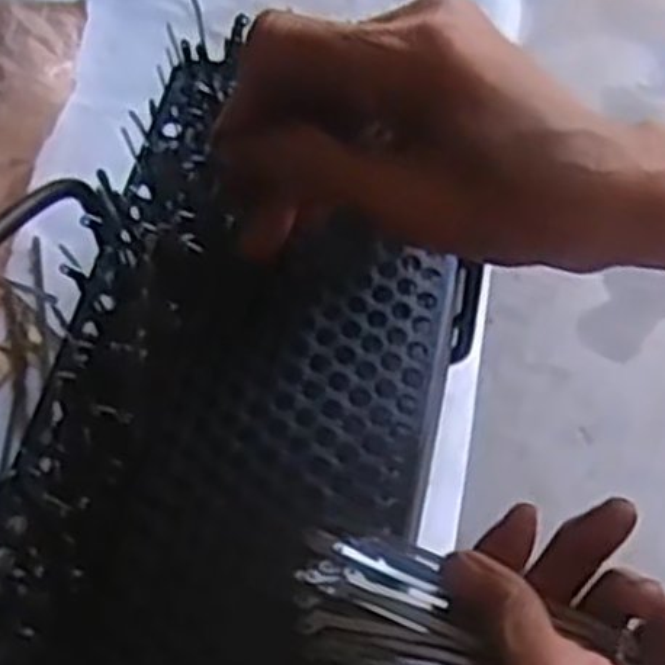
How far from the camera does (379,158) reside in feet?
1.072

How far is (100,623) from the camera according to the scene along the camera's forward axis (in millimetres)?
371

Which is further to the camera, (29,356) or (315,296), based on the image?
(29,356)

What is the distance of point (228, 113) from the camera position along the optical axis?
338 mm

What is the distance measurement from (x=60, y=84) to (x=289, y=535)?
0.323m

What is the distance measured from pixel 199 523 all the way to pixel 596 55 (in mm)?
1280

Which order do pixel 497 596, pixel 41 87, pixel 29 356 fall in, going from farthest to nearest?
pixel 41 87 → pixel 29 356 → pixel 497 596

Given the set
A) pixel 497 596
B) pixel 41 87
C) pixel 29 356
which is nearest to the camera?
pixel 497 596

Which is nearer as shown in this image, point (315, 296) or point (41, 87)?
point (315, 296)

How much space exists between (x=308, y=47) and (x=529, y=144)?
0.068 meters

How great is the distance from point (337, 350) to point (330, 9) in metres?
0.319

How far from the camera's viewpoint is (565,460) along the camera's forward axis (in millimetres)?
1192

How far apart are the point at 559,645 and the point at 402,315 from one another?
0.501ft

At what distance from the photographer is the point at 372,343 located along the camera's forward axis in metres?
0.432

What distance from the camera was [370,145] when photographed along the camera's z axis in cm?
32.6

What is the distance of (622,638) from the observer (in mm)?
360

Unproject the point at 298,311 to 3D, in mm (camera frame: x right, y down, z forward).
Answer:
(-13, -8, 443)

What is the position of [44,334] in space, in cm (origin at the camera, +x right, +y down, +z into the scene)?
(-13.4, 0.1, 52.9)

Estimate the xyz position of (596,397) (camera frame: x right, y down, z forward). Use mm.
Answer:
(278, 68, 1191)

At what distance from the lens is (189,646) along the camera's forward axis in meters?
0.369

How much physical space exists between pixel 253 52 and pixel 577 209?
105mm

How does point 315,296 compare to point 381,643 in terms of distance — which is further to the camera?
point 315,296

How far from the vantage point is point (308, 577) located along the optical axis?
0.377 m
